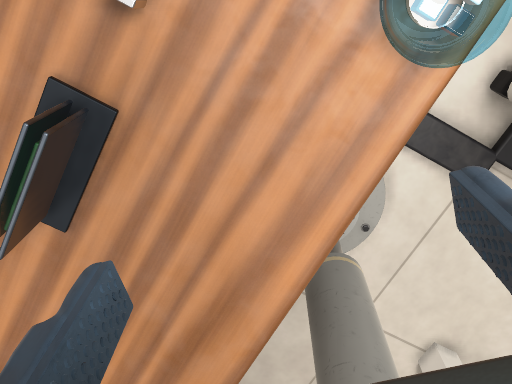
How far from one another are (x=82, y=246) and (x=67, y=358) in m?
0.419

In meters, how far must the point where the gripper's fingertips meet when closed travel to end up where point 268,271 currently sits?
0.373

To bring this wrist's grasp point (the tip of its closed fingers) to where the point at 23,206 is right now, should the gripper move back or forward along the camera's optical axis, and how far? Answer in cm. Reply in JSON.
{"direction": "forward", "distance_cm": 23.8}

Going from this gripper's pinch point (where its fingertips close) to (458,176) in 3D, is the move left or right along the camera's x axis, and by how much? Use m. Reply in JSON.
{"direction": "right", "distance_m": 0.051}

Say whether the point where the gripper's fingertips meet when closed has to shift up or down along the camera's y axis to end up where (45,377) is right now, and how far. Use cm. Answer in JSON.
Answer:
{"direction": "down", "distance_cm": 2.6}

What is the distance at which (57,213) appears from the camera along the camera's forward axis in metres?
0.487

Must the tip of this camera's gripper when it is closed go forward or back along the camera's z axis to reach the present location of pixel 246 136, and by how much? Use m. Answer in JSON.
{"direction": "forward", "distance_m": 0.307}

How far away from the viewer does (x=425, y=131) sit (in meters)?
1.186

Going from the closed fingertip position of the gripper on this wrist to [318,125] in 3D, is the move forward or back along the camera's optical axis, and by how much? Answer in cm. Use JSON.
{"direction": "forward", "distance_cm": 30.1}

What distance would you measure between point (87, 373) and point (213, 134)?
0.349m

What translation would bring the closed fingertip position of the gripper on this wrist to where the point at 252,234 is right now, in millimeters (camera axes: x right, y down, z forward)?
(-12, 29, 348)

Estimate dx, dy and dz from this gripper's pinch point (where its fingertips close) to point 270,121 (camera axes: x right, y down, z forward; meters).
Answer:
(0.006, -0.085, 0.300)

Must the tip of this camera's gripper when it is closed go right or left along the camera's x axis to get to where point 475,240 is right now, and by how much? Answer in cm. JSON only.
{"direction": "right", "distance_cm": 5.3}

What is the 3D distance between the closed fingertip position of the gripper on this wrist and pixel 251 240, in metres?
0.353

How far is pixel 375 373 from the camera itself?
602mm

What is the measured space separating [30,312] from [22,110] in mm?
243

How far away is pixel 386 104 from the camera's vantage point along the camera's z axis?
1.453ft

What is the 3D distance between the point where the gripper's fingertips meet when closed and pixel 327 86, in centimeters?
31.4

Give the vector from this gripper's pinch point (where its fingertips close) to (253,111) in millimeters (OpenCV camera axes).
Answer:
(-10, -94, 297)

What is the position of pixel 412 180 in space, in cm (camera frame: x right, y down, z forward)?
(43.1, -3.2, 128.1)
